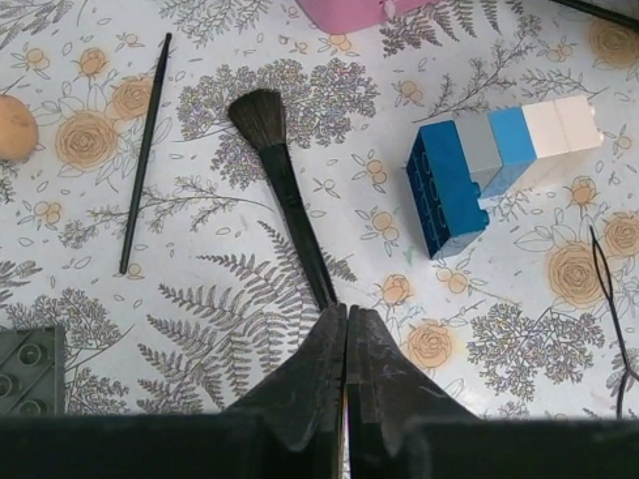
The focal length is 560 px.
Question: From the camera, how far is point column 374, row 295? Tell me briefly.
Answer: Approximately 13.6 inches.

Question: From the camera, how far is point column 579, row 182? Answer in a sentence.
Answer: That's 14.1 inches.

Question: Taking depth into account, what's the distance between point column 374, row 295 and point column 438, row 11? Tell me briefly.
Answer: Roughly 8.1 inches.

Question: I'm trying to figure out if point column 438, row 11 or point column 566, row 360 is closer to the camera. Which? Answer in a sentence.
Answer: Point column 566, row 360 is the nearer one.

